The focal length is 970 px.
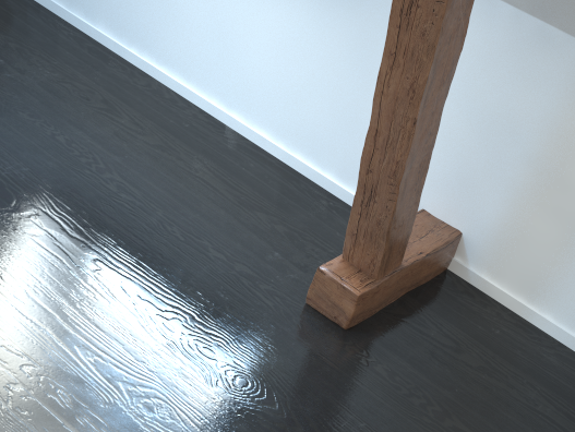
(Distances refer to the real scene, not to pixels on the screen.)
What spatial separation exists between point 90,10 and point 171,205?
52.7 inches

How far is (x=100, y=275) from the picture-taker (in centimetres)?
299

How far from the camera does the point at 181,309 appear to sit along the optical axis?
9.66 ft

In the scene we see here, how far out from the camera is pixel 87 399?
2.55 meters

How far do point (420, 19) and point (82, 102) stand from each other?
1779mm

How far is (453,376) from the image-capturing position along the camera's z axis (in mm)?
2963

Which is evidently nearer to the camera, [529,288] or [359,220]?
[359,220]

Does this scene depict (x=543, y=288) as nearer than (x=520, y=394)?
No

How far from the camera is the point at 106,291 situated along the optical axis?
9.63 ft

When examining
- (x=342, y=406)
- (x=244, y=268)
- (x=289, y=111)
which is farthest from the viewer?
(x=289, y=111)

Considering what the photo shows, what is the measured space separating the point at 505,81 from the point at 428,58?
26.6 inches

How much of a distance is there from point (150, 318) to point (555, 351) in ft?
4.45

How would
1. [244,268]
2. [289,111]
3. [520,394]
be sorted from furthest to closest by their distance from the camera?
[289,111] → [244,268] → [520,394]

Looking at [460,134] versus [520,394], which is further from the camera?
[460,134]

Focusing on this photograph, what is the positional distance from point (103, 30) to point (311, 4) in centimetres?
118

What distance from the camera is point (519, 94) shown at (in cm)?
309

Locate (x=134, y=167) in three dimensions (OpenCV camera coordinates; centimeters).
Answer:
(-55, -17, 355)

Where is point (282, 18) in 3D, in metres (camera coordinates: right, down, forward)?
(-0.02, -0.73, 3.64)

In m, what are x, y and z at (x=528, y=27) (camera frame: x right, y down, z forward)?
(0.75, -0.58, 3.01)

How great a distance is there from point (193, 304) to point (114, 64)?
158 centimetres

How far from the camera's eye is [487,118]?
3197 mm

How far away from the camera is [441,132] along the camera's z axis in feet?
10.9

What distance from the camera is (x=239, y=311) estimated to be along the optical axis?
9.84 feet
